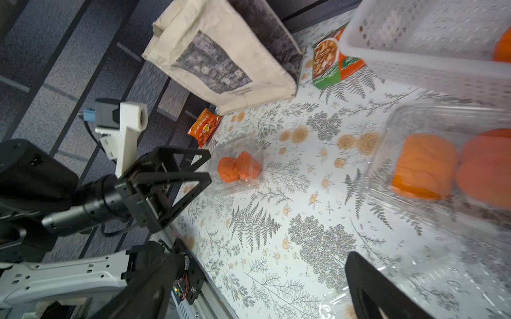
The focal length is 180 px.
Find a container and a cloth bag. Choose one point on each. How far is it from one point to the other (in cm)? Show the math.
Container: at (426, 43), depth ≈ 29.8 cm
Cloth bag: at (224, 47), depth ≈ 40.6 cm
Offset in the image plane ≈ 36.3 cm
Depth offset = 40.6 - 29.8 = 10.8 cm
Total distance = √(offset in the image plane² + depth offset²) = √(36.3² + 10.8²) = 37.9 cm
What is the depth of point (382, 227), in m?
0.255
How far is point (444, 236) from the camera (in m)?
0.213
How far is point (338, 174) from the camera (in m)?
0.321
